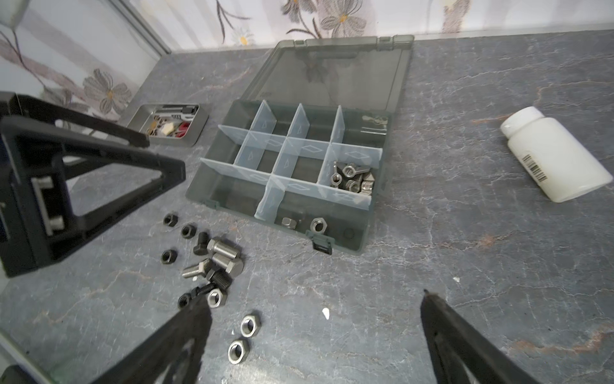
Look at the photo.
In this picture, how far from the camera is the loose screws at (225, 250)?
33.7 cm.
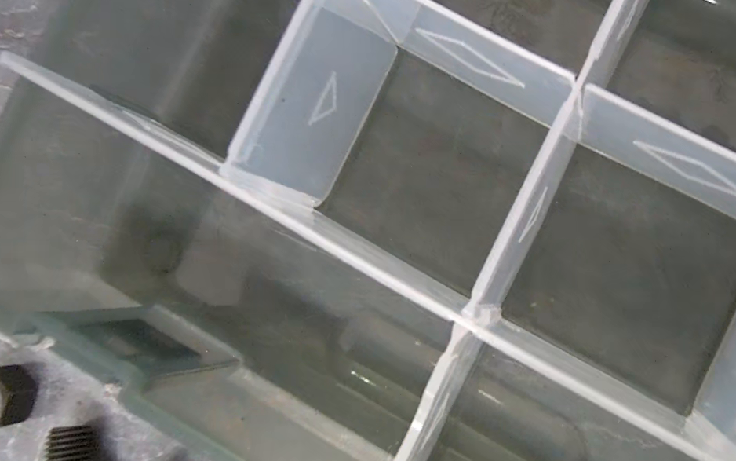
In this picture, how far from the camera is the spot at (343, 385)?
19.5 cm.
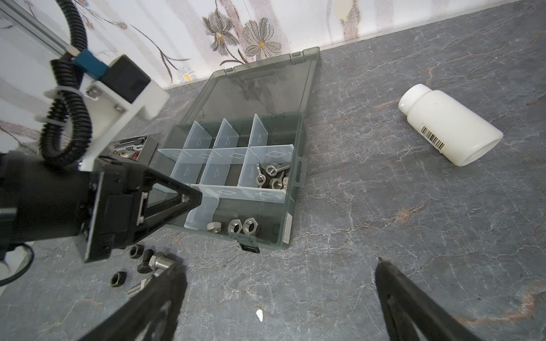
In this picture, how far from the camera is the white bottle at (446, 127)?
22.4 cm.
